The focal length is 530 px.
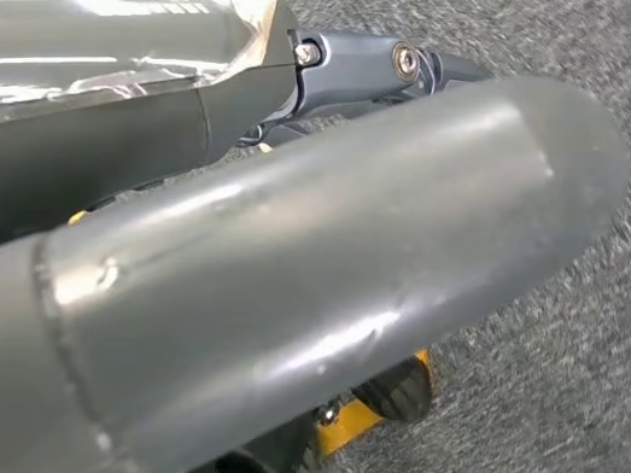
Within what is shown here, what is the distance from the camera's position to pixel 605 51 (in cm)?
62.2

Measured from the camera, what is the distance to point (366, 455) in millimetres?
802

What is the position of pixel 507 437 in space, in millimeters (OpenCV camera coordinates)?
(271, 284, 702)

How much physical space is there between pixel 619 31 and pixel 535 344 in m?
0.416

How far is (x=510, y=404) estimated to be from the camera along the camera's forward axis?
27.49 inches

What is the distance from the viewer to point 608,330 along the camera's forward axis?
63.6cm

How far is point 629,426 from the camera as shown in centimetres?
62.9

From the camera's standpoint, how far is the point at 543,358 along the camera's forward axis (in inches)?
26.58

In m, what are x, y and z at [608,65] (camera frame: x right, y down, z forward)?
(0.369, -0.216, 0.622)

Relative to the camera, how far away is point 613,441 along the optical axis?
63.9cm

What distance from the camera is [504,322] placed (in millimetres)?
696

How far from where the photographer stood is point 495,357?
0.705 m

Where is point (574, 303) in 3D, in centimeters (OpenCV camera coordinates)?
(34.4, 8.9, 65.4)

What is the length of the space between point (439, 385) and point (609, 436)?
23.5 centimetres
